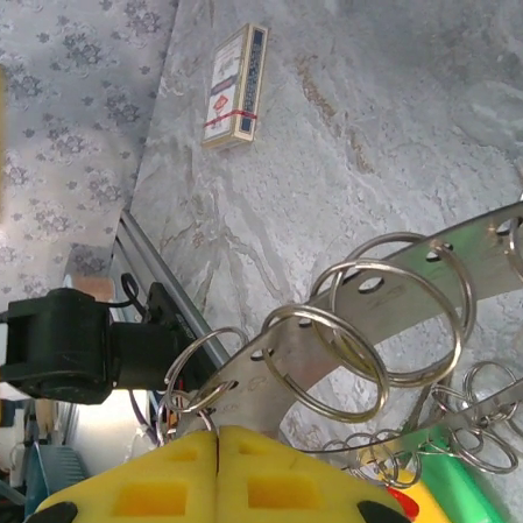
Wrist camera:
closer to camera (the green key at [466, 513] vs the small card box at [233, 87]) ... The green key.
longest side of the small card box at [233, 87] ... 0.092 m.
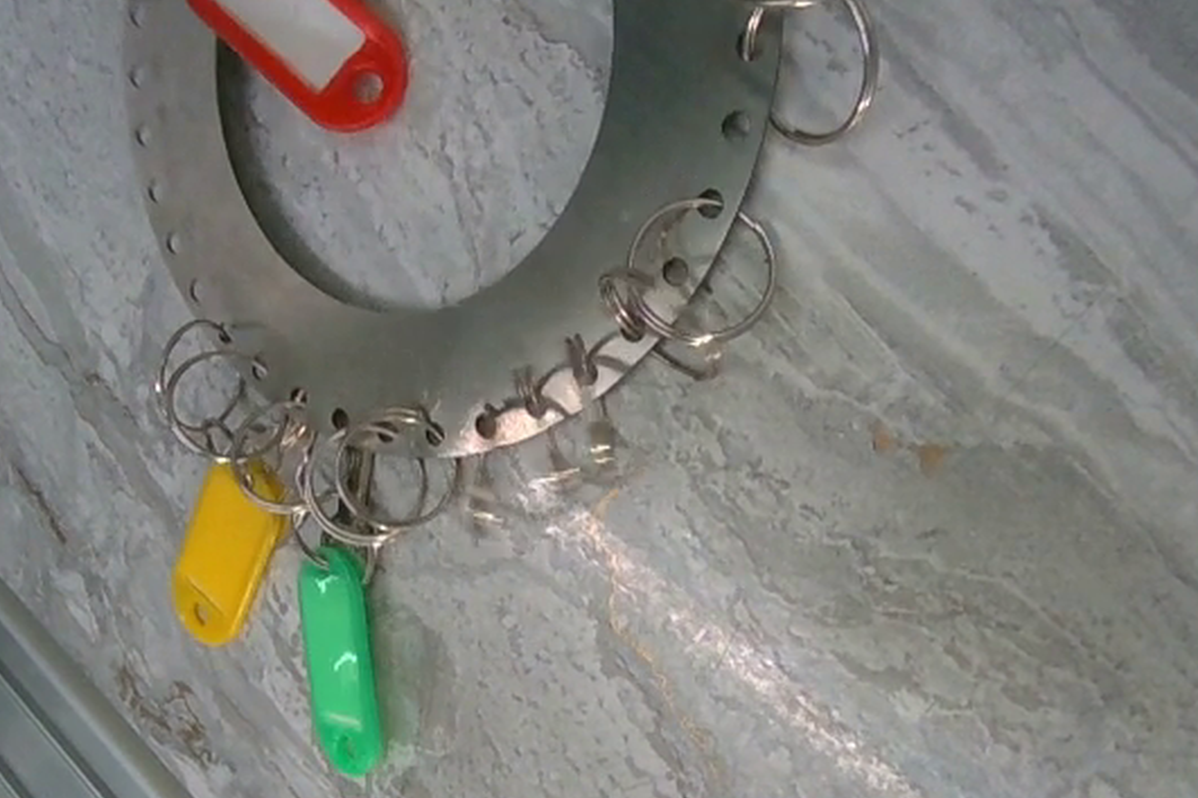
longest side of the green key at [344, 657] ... 0.050 m.
